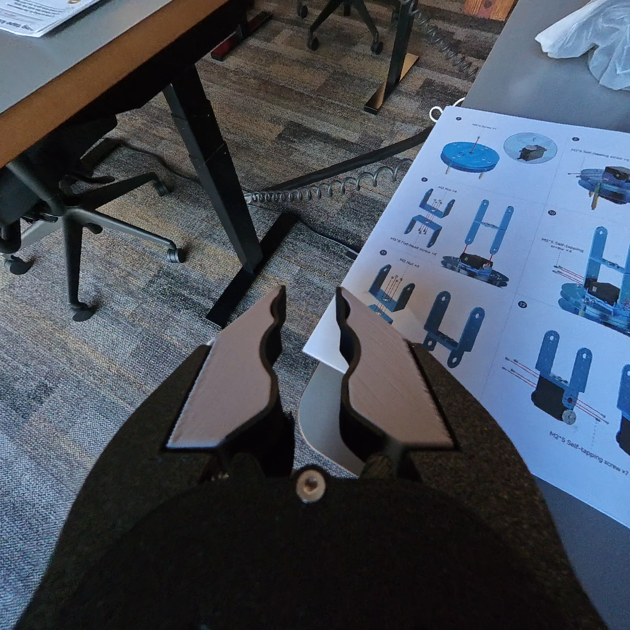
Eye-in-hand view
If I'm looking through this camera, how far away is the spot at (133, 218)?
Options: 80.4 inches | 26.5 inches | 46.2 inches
46.2 inches
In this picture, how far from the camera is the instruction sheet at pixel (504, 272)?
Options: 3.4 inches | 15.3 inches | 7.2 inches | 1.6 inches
7.2 inches
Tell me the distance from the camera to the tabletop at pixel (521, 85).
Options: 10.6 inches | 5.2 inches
10.6 inches
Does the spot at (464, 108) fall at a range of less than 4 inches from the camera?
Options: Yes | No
No
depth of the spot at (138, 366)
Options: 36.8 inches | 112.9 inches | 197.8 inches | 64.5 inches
36.8 inches
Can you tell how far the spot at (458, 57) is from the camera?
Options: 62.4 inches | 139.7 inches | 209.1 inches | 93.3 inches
62.4 inches
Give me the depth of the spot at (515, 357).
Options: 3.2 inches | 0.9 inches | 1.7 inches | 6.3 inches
6.3 inches
